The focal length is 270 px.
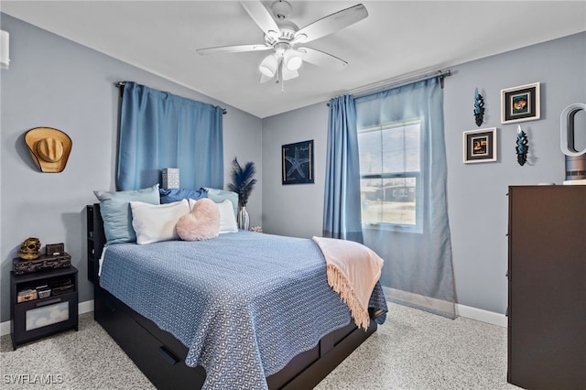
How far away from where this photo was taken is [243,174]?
3.93 meters

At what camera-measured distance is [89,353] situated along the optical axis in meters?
1.93

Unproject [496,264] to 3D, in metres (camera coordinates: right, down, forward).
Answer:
(1.77, 0.60, 2.39)

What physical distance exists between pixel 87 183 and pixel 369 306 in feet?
8.95

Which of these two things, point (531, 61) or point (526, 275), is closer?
point (526, 275)

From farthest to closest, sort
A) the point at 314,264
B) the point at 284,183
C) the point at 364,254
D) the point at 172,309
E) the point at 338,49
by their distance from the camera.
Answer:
the point at 284,183 > the point at 338,49 > the point at 364,254 > the point at 314,264 > the point at 172,309

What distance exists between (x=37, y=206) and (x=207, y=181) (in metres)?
1.63

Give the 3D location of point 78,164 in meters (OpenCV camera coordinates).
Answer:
(-1.97, -0.28, 2.52)

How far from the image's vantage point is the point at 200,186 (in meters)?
3.46

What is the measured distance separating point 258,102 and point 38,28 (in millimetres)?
2203

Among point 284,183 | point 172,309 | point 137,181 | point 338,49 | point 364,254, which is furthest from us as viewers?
point 284,183

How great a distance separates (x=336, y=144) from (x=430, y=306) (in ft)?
6.58

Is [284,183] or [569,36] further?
[284,183]

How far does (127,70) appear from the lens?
2.83 m

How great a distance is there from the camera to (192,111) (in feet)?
11.0

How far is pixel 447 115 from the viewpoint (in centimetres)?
264

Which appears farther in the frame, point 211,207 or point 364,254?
point 211,207

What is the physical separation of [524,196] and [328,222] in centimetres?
206

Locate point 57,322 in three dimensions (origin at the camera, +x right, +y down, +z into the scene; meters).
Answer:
(-1.84, 0.99, 2.14)

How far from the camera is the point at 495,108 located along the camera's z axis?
7.86ft

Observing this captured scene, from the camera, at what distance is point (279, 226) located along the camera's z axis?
13.5 ft

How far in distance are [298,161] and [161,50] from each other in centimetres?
203

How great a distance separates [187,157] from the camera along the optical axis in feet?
10.9
